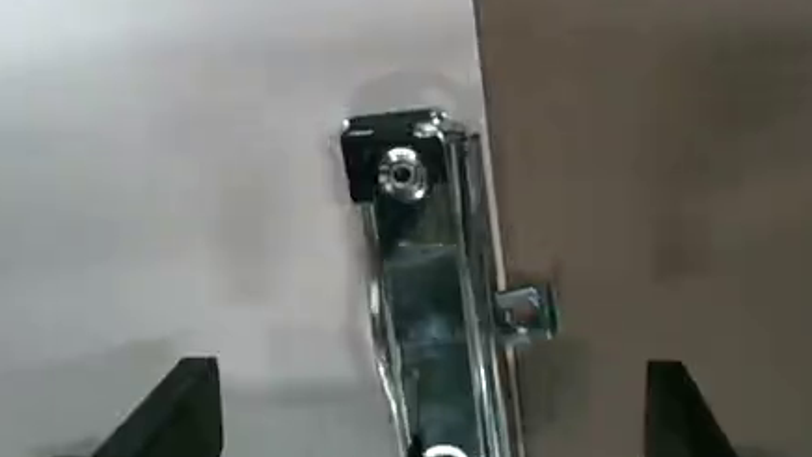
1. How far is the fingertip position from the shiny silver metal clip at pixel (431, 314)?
0.5 in
